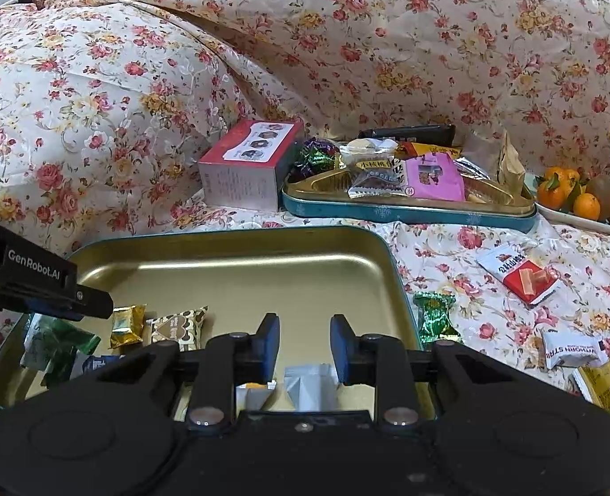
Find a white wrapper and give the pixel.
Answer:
(574,348)

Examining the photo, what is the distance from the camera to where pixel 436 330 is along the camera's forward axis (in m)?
0.215

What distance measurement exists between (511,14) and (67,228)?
1.876 feet

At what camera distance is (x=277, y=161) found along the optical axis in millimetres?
364

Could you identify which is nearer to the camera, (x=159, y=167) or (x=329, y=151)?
(x=159, y=167)

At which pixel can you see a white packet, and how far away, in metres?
(310, 385), 0.178 metres

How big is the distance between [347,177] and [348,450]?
35.1 centimetres

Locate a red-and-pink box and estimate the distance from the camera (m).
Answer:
(249,167), 0.364 m

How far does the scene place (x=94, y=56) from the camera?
291mm

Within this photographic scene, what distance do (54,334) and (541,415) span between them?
291mm

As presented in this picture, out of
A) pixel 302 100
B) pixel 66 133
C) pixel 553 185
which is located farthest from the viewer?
pixel 302 100

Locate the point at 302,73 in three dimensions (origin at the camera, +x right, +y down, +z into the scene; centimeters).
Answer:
(-0.4, -26.6, 45.7)

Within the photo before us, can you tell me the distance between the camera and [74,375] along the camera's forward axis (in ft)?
0.576

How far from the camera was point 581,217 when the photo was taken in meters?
0.309

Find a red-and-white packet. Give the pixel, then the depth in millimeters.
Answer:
(521,274), 253 millimeters

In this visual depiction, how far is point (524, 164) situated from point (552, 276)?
278 mm

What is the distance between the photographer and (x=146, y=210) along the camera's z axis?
370 millimetres

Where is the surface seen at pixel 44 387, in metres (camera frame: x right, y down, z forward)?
(-0.205, 0.111, 0.184)

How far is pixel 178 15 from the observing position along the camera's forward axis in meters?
0.394

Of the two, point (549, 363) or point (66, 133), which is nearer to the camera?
point (549, 363)

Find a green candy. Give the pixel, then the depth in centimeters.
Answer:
(434, 317), 22.0 centimeters

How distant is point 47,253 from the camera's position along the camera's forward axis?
0.117m
